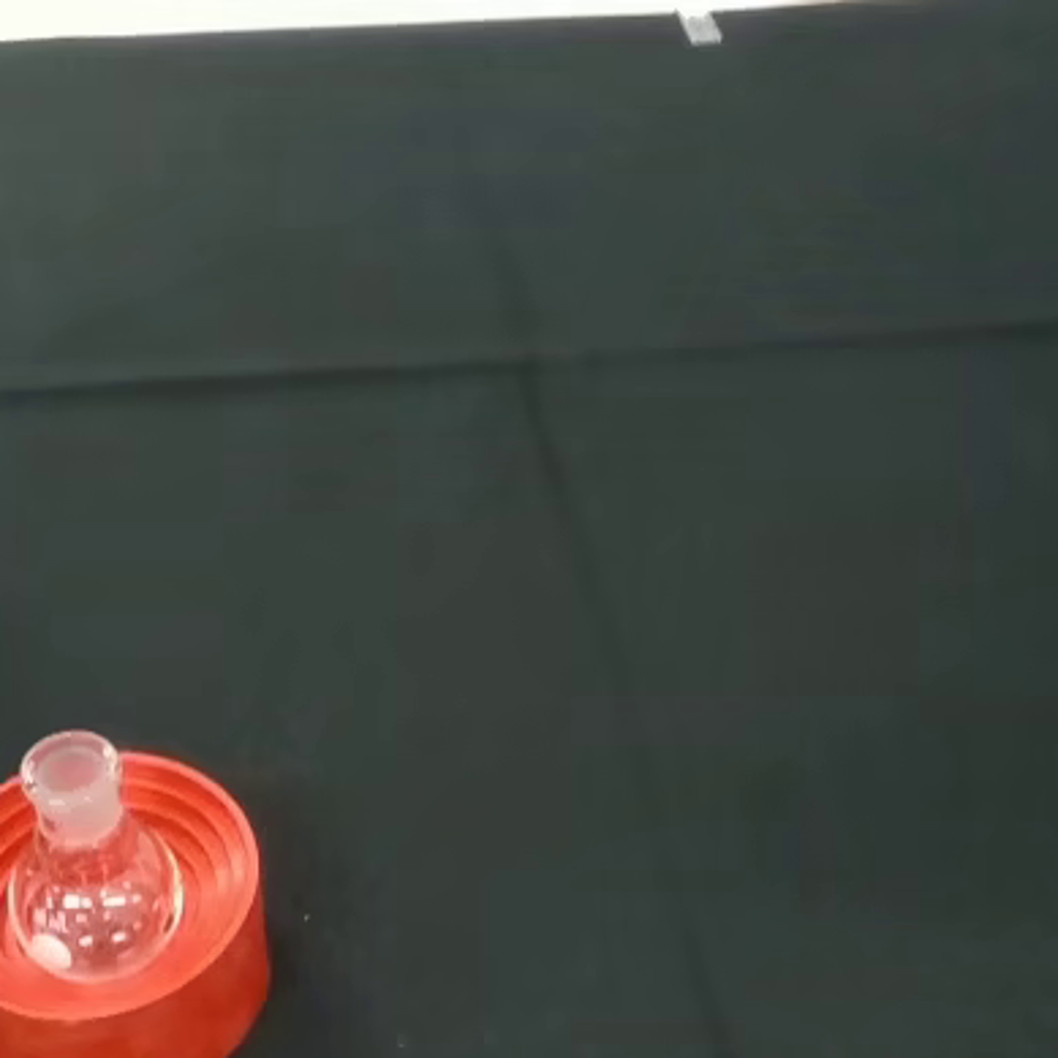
The round-bottom flask at (93, 885) and the tabletop at (752, 684): distance? Answer: 0.256 meters
Teleop here, how wide is the round-bottom flask at (93, 885) so I can set the jaws? Answer: 0.041 meters
Before I go further, how long is the round-bottom flask at (93, 885)? Answer: 0.069 meters
What is the depth value of the tabletop at (752, 684)? Answer: 0.595 meters
